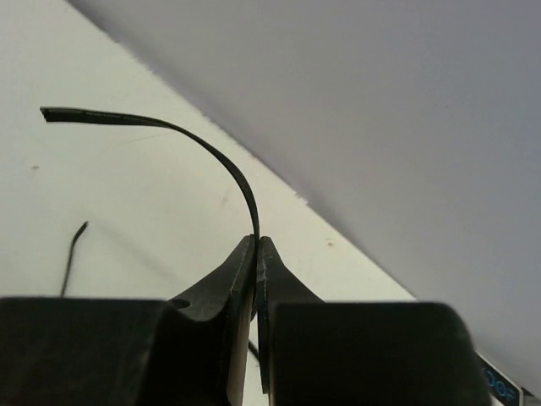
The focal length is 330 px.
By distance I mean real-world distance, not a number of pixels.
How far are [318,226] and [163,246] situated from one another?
17.8 centimetres

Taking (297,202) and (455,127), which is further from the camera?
(297,202)

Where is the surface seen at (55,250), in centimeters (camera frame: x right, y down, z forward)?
(-17.7, 3.5, 26.9)

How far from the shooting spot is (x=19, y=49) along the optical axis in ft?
1.076

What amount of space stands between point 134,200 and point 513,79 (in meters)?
0.319

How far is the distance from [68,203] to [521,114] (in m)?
0.367

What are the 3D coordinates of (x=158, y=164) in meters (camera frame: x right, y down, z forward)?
(-0.116, -0.045, 0.340)

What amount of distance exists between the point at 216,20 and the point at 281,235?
0.223 metres

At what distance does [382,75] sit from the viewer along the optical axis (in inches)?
10.45

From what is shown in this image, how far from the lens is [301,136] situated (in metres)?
0.349

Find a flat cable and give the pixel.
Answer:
(101, 117)

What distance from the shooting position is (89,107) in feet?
1.096

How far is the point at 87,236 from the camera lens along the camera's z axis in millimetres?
284

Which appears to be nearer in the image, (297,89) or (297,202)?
(297,89)

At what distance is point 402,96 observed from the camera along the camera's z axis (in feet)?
0.879

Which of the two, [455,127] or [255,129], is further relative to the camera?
[255,129]

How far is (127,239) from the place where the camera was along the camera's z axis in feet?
0.974

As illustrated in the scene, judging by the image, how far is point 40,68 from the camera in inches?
12.99
